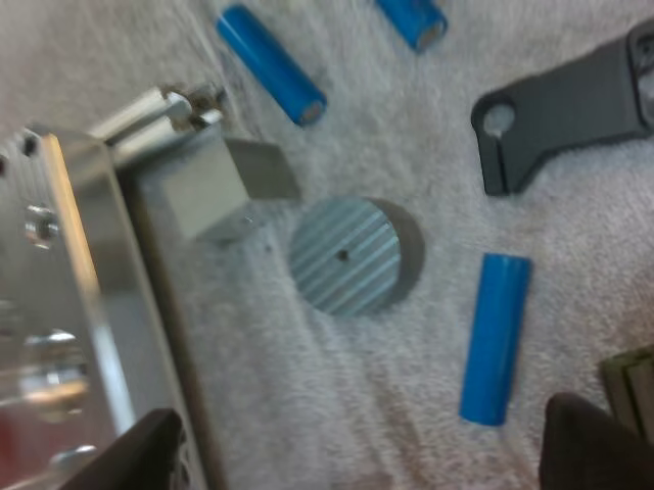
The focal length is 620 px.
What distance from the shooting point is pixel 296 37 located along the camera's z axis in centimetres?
28.8

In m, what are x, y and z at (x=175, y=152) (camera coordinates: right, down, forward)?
(-0.082, -0.052, 0.314)

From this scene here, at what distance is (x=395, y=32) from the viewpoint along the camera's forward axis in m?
0.268

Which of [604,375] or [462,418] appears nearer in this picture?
[604,375]

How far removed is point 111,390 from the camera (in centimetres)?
26.1

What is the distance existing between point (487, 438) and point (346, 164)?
12.9 centimetres

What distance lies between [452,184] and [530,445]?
108mm

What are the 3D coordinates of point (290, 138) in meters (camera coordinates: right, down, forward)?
(-0.023, -0.055, 0.289)

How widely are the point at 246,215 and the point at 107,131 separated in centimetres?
9.3

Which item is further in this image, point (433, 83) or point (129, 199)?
point (129, 199)

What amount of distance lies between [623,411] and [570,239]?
65 millimetres

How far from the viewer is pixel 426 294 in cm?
26.0

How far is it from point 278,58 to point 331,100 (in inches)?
1.17

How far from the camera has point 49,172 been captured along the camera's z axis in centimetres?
27.6

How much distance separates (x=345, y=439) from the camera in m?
0.276

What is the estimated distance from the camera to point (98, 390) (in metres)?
0.263

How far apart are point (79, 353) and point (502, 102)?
203 mm

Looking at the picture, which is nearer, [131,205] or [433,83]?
[433,83]

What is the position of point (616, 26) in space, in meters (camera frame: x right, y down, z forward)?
(0.102, -0.085, 0.231)

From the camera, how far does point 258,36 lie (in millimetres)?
282

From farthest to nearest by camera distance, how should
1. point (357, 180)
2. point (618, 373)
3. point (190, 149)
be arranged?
point (190, 149) → point (357, 180) → point (618, 373)

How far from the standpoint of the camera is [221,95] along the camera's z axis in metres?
0.302

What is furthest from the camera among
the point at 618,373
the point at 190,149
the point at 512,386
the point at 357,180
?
the point at 190,149
